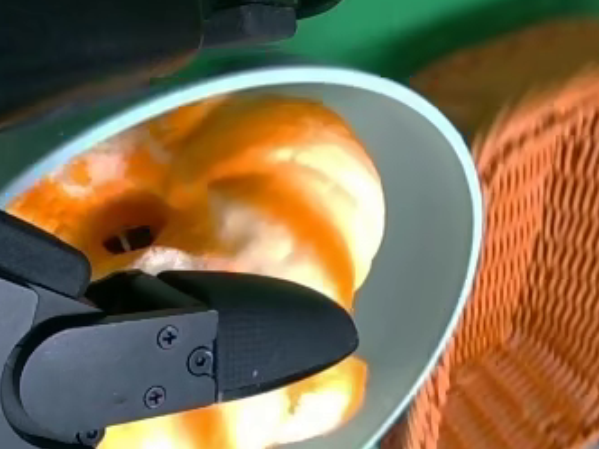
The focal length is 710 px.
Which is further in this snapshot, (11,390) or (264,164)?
(264,164)

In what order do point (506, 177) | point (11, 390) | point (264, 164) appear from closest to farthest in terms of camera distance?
point (11, 390)
point (264, 164)
point (506, 177)

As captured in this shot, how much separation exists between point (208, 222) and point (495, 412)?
345mm

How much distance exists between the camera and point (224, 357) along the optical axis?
4.72 inches

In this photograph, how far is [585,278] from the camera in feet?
1.428

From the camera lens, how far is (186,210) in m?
0.176

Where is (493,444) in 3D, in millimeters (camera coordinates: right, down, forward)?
(119, 137, 449)

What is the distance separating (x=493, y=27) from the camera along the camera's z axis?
1.063 feet

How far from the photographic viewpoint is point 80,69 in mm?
83

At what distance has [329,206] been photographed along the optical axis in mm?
188

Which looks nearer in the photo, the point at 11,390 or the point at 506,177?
the point at 11,390

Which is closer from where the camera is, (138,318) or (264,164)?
(138,318)

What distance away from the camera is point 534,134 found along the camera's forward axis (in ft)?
0.801

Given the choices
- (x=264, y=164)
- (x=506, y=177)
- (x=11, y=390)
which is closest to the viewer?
(x=11, y=390)

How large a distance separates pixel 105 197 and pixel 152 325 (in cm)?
7.3

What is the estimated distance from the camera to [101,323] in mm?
104

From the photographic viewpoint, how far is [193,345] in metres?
0.115

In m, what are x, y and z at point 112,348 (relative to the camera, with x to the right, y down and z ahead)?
(-0.029, 0.019, 0.106)

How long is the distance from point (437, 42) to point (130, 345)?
23.9cm

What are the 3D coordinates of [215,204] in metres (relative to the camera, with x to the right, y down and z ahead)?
(-0.021, -0.005, 0.175)

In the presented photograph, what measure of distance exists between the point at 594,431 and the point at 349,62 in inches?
12.02

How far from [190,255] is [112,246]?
0.067 ft
